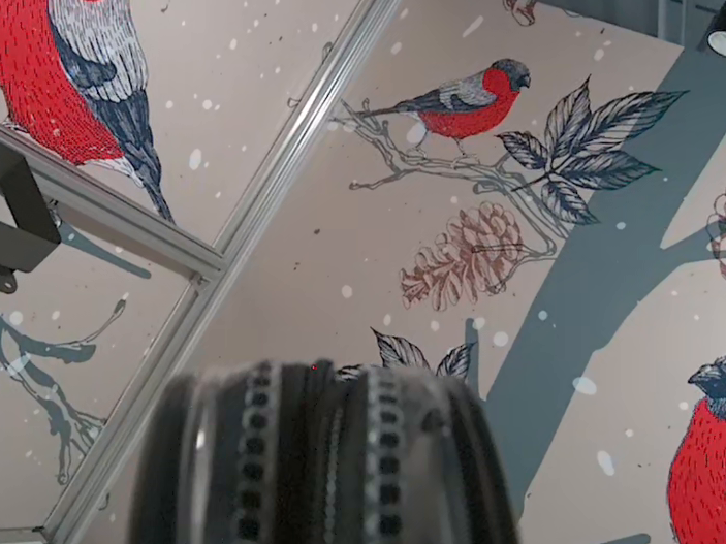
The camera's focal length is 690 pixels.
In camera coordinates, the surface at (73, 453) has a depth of 98cm.
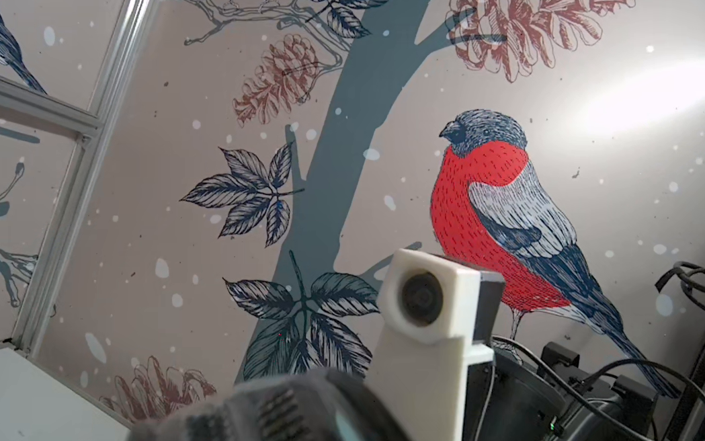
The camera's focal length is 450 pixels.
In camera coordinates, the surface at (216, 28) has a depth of 78cm.
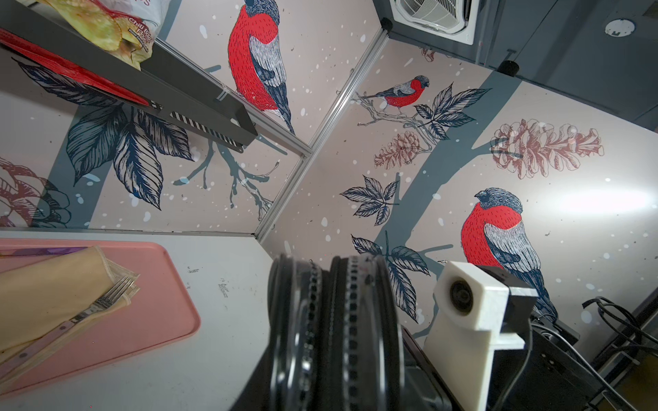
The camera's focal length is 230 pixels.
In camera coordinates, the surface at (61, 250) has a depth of 44cm.
